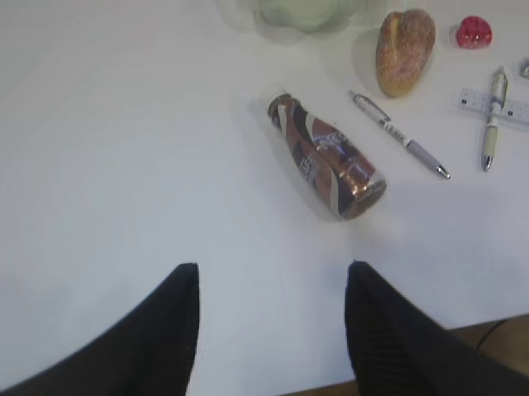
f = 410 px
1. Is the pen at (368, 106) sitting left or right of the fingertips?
Right, that's it.
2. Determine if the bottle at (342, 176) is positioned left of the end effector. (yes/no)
No
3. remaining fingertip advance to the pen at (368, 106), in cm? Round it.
Around 37cm to go.
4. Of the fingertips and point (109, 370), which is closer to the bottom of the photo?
Point (109, 370) is nearer the bottom of the photo than the fingertips.
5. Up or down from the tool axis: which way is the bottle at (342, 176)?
You'd move down.
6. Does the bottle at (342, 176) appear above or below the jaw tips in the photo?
In the photo, the bottle at (342, 176) is above the jaw tips.
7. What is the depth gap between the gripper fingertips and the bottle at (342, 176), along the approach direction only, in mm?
About 253mm.
